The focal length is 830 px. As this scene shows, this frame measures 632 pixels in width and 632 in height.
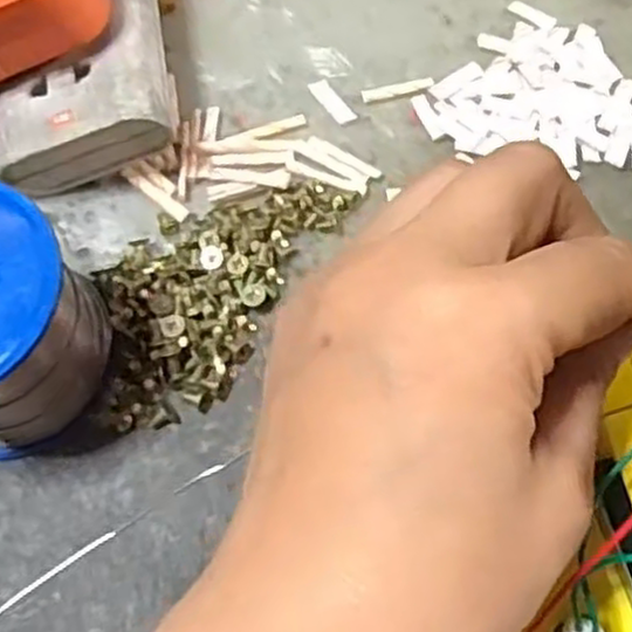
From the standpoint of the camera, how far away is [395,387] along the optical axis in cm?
14.6

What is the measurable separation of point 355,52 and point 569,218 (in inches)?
7.01

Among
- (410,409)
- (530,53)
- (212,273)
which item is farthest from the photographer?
(530,53)

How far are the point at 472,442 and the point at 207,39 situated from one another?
242mm

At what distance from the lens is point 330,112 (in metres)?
0.32

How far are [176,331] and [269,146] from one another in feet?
0.26

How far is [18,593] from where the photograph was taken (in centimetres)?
26.1

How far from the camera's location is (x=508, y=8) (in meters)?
0.33

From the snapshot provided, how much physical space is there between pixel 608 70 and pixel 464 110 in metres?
0.06

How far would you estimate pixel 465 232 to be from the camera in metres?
0.16

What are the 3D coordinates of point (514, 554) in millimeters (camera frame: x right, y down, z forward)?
(35, 42, 150)

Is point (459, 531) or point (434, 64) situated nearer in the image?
point (459, 531)

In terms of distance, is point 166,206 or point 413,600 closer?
point 413,600

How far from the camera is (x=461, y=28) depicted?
32.9 centimetres

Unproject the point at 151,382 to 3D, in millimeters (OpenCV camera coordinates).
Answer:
(-52, 20, 277)

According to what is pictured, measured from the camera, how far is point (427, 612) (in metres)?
0.15

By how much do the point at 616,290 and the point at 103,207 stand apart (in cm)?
20.4

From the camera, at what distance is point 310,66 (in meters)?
0.33

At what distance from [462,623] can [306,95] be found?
22.2cm

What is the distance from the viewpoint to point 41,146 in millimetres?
283

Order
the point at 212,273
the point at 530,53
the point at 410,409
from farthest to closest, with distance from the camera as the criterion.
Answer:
1. the point at 530,53
2. the point at 212,273
3. the point at 410,409

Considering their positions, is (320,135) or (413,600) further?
(320,135)

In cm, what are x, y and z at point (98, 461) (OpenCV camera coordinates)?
(-6.7, 4.4, 27.5)
